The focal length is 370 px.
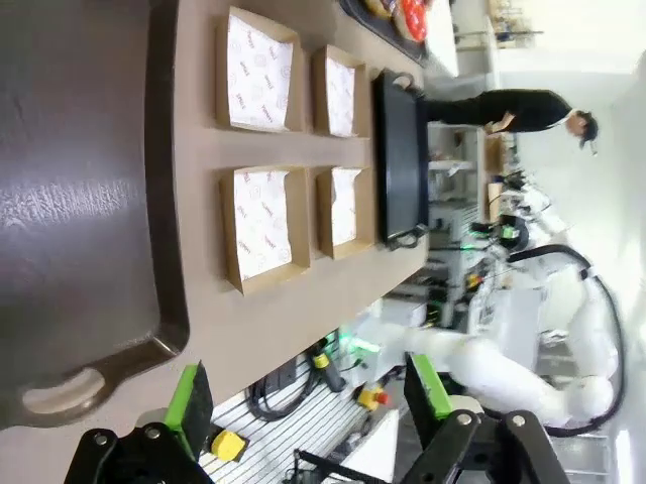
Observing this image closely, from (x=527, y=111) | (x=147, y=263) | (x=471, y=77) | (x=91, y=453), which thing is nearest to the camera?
(x=91, y=453)

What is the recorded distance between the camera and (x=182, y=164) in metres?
0.360

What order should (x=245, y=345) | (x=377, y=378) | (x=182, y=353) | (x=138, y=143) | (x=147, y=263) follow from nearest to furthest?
(x=138, y=143) → (x=147, y=263) → (x=182, y=353) → (x=245, y=345) → (x=377, y=378)

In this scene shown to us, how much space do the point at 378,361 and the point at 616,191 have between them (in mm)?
3792

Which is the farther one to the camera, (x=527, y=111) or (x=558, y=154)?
(x=558, y=154)

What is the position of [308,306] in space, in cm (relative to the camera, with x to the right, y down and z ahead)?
(-1.3, 9.0, 57.3)

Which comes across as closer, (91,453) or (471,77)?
(91,453)

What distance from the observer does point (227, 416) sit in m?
0.626

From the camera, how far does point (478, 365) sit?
78.5 centimetres

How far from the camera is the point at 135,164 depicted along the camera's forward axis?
30.7cm

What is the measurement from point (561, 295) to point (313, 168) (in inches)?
143.91

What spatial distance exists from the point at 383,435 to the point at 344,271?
787mm

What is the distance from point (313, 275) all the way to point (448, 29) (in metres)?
1.414

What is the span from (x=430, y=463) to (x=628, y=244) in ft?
14.369

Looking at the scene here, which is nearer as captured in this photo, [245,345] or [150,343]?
[150,343]

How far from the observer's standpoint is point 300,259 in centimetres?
51.3

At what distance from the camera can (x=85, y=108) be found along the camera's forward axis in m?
0.256

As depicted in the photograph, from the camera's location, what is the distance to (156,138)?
1.019ft

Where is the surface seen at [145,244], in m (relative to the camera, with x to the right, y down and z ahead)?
(-0.164, -0.005, 0.327)

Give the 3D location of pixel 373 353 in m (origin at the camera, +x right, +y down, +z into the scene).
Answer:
(0.154, 0.281, 0.953)

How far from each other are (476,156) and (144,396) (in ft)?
7.769

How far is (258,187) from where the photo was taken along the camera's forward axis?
457mm

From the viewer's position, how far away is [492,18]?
3.071 metres
